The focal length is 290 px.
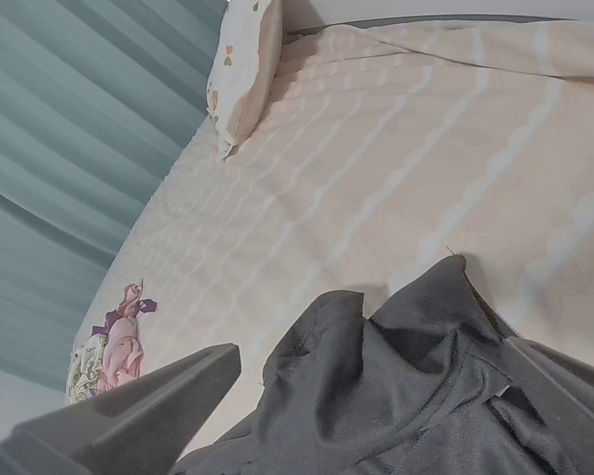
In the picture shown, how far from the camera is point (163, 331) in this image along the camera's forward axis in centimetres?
49.7

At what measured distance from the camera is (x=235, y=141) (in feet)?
1.898

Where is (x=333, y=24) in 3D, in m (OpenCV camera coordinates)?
(0.058, -0.446, 0.504)

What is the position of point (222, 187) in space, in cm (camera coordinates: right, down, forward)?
(-14.7, -9.5, 56.1)

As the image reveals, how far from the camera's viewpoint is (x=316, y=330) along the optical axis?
0.673 feet

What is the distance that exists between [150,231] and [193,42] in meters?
1.009

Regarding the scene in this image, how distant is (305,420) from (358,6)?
21.49 inches

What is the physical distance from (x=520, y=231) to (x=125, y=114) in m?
1.692

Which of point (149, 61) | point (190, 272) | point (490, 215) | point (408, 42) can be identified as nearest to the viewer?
point (490, 215)

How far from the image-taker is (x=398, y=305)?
17.7 cm

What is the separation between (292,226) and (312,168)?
84 mm

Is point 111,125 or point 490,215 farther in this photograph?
point 111,125

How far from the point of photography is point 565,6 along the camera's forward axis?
0.119 metres

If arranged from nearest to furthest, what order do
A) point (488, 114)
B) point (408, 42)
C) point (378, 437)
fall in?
point (378, 437) → point (488, 114) → point (408, 42)

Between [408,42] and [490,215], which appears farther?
[408,42]

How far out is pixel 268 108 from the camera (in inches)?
23.18

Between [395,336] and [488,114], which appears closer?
[395,336]

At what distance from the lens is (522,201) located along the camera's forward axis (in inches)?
5.93

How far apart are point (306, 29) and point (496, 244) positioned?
0.737 m

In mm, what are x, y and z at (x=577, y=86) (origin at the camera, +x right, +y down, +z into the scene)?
(212, -115, 134)

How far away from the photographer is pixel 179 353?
0.420 m

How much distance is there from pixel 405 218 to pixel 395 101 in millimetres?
164

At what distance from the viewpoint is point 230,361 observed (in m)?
0.098
